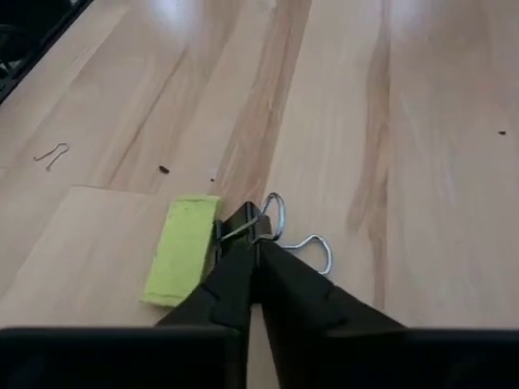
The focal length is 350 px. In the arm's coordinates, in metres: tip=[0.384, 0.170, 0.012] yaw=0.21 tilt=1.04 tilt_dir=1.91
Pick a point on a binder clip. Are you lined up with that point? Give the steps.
Binder clip: pixel (244, 224)
Spot straight below the gripper: (261, 282)
Error right in the picture ≈ -0.004 m
Error up in the picture ≈ 0.020 m
Picture right, in the arm's axes = (cos(yaw), sin(yaw)) = (cos(0.21), sin(0.21)) = (0.978, 0.208)
Picture up, in the arm's axes = (-sin(yaw), cos(yaw)) = (-0.208, 0.978)
Move = error right · picture right + error up · picture up = -0.004 · (0.978, 0.208) + 0.020 · (-0.208, 0.978) = (-0.008, 0.019) m
New position = tip + move = (0.384, 0.170) + (-0.008, 0.019) = (0.376, 0.189) m
Length of the move = √((-0.008)² + 0.019²) = 0.021 m
Lined up (within 0.02 m)? 0.021 ≥ 0.02, so no
